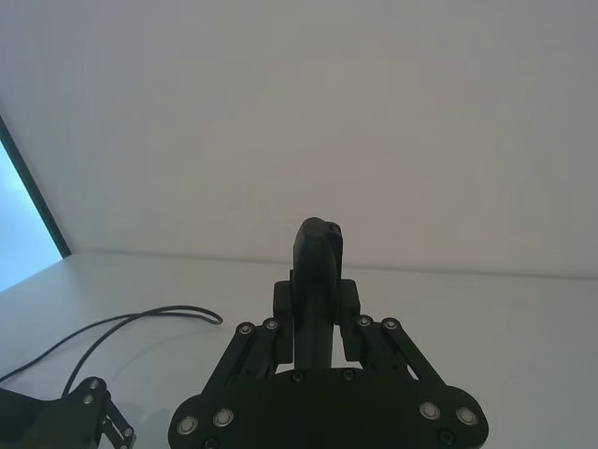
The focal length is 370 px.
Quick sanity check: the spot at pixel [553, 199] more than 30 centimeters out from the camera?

Yes.

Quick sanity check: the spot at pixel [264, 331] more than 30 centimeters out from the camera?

No.

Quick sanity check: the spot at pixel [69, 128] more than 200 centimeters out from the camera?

No.

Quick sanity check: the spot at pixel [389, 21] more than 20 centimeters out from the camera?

Yes.

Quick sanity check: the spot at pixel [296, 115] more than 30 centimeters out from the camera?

Yes.

